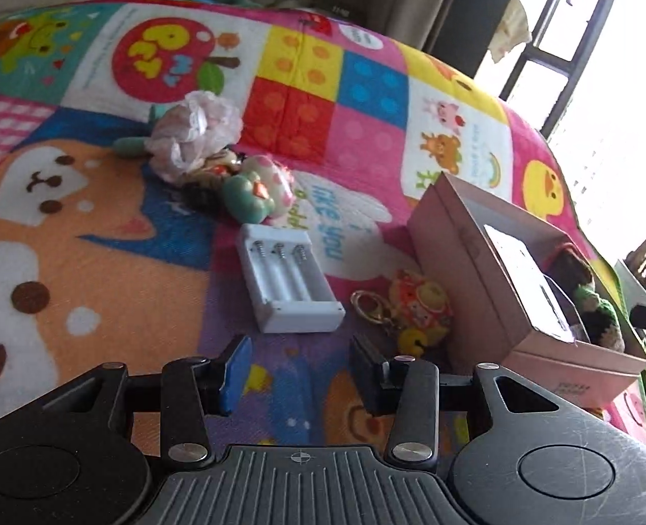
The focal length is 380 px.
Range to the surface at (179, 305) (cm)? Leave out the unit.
19.4
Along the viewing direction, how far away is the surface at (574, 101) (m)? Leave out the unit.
2.116
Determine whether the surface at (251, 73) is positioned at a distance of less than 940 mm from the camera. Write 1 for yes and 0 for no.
1
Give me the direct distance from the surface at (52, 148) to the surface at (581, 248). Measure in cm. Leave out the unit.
73.7
